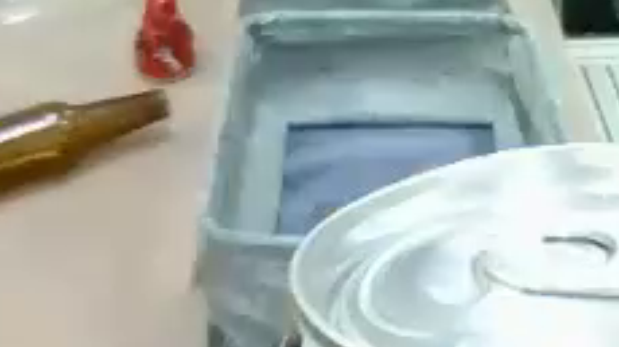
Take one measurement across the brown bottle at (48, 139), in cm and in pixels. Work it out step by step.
Physical span ≈ 5.7 cm
Endpoints: (37, 105), (60, 177)
Span in the image = √((60 - 37)² + (177 - 105)²) = 76 px
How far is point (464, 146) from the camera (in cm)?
71.3
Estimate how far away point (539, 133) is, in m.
0.652
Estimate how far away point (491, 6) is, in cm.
75.2
